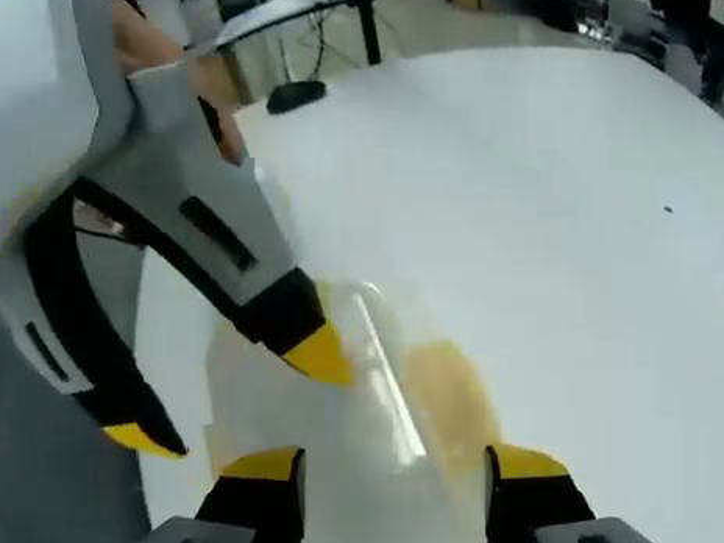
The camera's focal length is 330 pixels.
The spot at (659,259) has a depth from the camera of 217 mm.
The actual distance between the container at (356,501) and the spot at (389,478) is close to 27 mm.
Given the spot at (389,478) and the wide tabletop at (590,220), the farther one from the lens is the wide tabletop at (590,220).
The vector from the spot at (531,428) to the wide tabletop at (590,220) has a length of 202 mm.
